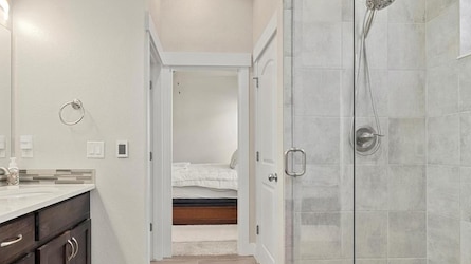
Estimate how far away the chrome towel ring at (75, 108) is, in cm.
240.8
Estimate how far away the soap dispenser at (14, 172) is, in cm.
228.9
